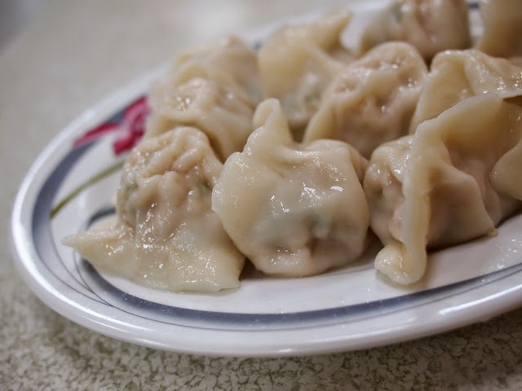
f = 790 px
How far away does the dumpling at pixel 166,220 sit from the point where this was shot? Reply in plain English.

Roughly 20.6cm from the viewpoint.

Compute the depth of the point at 227,90 in camera coordinates. Reply in plain English.

Depth: 24.1cm.

Along the viewing direction, how far away is the point at 145,257? Reply in plain English.

Roughly 20.4cm.

Report the depth value at the point at 279,242. Reply in plain English.

19.9cm from the camera.

